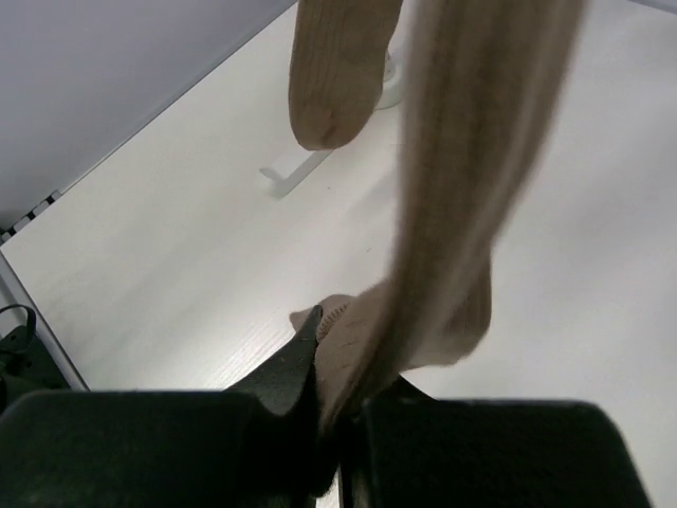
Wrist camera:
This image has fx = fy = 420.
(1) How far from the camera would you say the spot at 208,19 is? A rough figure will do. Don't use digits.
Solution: Fifty-nine centimetres.
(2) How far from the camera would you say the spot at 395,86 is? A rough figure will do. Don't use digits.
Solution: Forty-five centimetres.
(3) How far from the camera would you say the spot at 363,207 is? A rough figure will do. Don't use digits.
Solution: Forty-two centimetres.
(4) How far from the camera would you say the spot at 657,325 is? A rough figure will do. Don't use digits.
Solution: Thirty-two centimetres.
